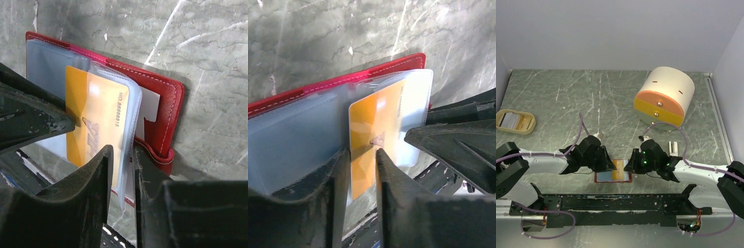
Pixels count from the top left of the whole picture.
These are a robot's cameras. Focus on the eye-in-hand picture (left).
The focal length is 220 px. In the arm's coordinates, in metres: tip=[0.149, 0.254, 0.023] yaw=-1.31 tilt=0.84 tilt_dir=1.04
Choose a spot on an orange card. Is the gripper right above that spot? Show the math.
Orange card: pixel (96, 119)
Where the gripper would land: (123, 150)
Gap right in the picture ~ -0.023 m
Gap up in the picture ~ 0.018 m
Picture right, in the arm's axes = (cos(yaw), sin(yaw)) = (cos(-1.31), sin(-1.31)) = (0.258, -0.966)
Picture up, in the arm's axes = (-sin(yaw), cos(yaw)) = (0.966, 0.258)
Move = gap right * picture right + gap up * picture up = -0.023 * (0.258, -0.966) + 0.018 * (0.966, 0.258) = (0.011, 0.027) m
Goal = tip + move = (0.149, 0.254) + (0.011, 0.027) = (0.160, 0.281) m
Length of the move = sqrt(0.011**2 + 0.027**2) = 0.029 m
Lined up (within 0.02 m)? 0.029 >= 0.02, so no
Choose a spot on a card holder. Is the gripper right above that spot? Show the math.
Card holder: pixel (166, 103)
Where the gripper would land: (123, 150)
Gap right in the picture ~ 0.025 m
Gap up in the picture ~ 0.034 m
Picture right, in the arm's axes = (cos(yaw), sin(yaw)) = (cos(-1.31), sin(-1.31)) = (0.258, -0.966)
Picture up, in the arm's axes = (-sin(yaw), cos(yaw)) = (0.966, 0.258)
Move = gap right * picture right + gap up * picture up = 0.025 * (0.258, -0.966) + 0.034 * (0.966, 0.258) = (0.039, -0.015) m
Goal = tip + move = (0.149, 0.254) + (0.039, -0.015) = (0.188, 0.239) m
Length of the move = sqrt(0.039**2 + (-0.015)**2) = 0.042 m
Lined up (within 0.02 m)? 0.042 >= 0.02, so no
